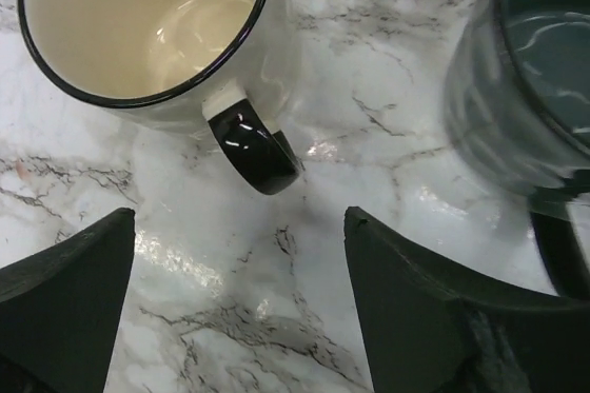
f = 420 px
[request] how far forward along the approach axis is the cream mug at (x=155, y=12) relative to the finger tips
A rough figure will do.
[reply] I'd say 0.11 meters.
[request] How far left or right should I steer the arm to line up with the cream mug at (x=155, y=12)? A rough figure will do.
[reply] 0.04 meters left to line up with the cream mug at (x=155, y=12).
